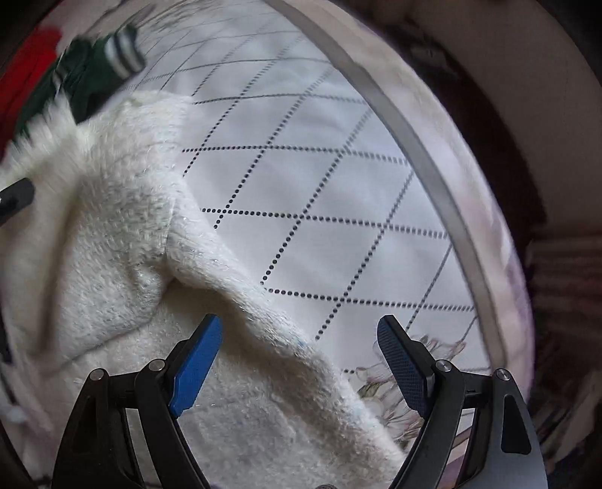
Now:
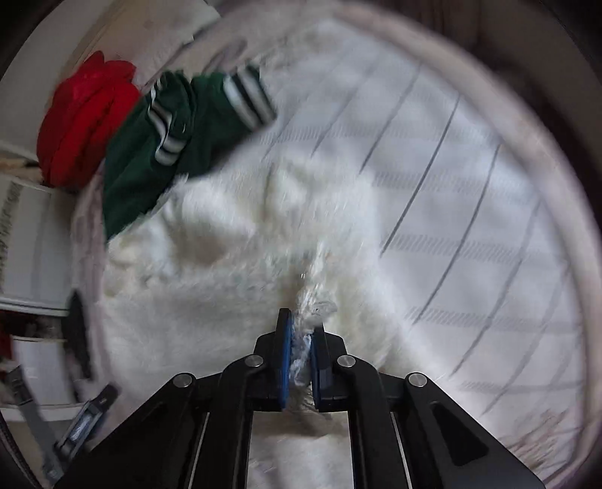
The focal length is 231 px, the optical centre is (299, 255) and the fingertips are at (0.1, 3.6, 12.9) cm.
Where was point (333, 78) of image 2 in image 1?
[198, 29]
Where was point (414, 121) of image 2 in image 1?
[250, 53]
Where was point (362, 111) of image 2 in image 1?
[207, 50]
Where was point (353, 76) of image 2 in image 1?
[215, 26]
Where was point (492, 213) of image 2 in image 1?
[309, 113]
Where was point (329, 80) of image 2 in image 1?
[194, 31]
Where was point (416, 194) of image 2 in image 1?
[234, 106]
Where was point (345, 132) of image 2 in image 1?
[187, 67]
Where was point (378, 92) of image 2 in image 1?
[229, 36]
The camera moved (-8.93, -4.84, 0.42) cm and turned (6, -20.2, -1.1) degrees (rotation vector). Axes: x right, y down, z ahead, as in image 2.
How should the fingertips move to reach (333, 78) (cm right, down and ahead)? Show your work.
Same point in image 1: (198, 29)
Lens distortion: too large to triangulate
Estimated depth: about 20.8 cm
Right of the camera: about 3.9 cm
Down from the camera: about -20.6 cm
Offset = (right, down, depth) - fingertips = (3.9, -20.6, 20.8) - (0.1, 3.6, 12.9) = (3.8, -24.2, 7.9) cm
Between the fingers? no
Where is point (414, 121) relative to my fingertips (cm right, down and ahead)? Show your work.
Same point in image 1: (250, 53)
Lens distortion: too large to triangulate
Estimated depth: about 16.6 cm
Right of the camera: about 10.6 cm
Down from the camera: about -12.3 cm
Offset = (right, down, depth) - fingertips = (10.6, -12.3, 16.6) - (0.1, 3.6, 12.9) = (10.5, -15.9, 3.7) cm
Between the fingers? no
